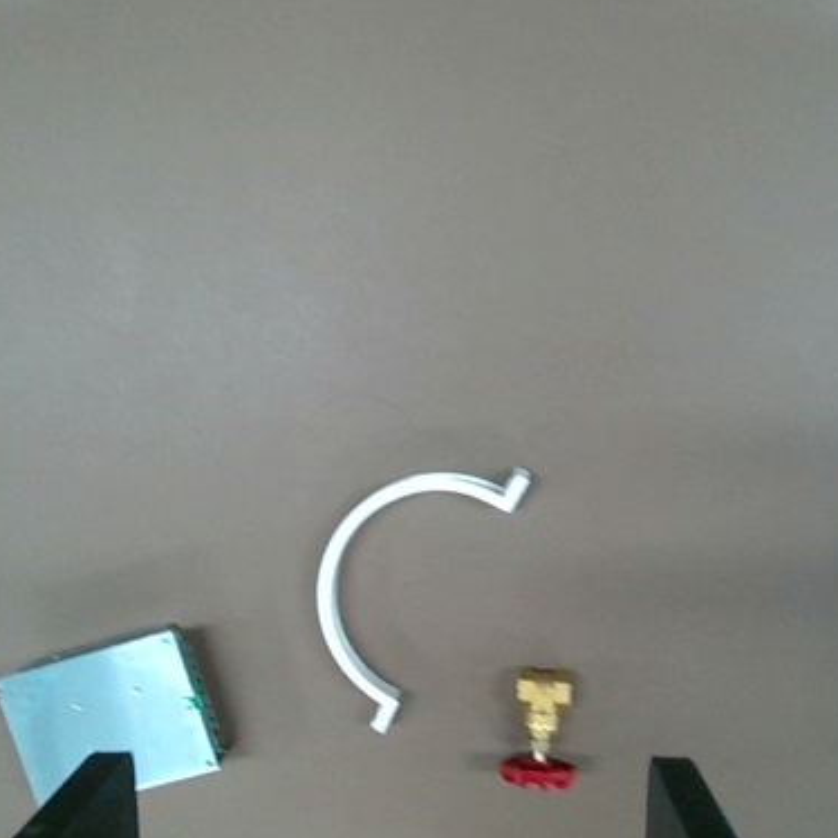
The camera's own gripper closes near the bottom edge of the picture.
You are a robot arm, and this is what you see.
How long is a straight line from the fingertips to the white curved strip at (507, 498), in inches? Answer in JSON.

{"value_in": 15.7}

